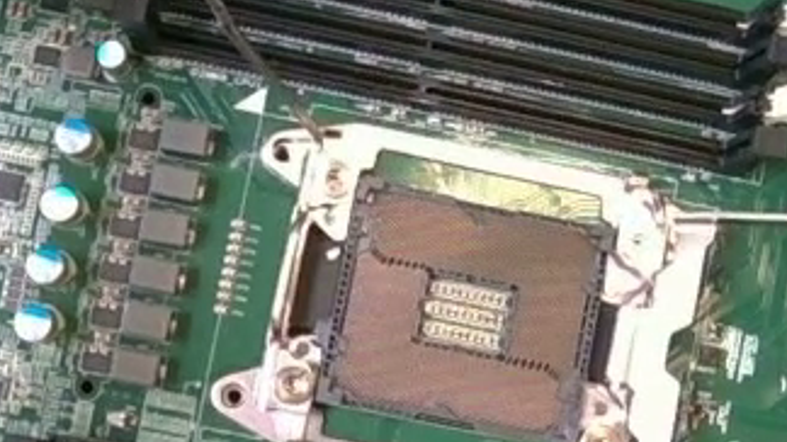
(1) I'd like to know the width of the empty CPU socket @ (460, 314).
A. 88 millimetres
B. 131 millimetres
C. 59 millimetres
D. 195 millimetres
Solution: C
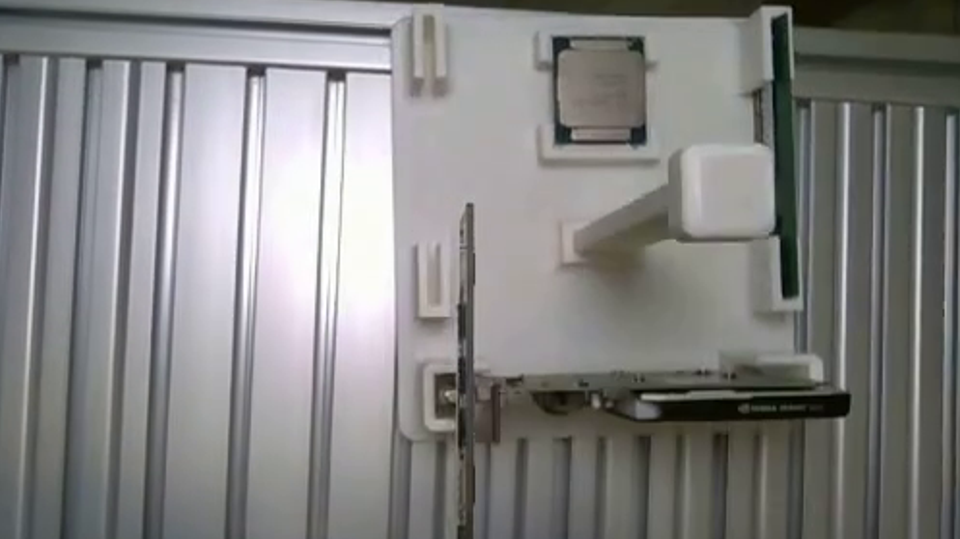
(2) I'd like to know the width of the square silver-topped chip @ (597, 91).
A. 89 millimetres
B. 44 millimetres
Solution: B
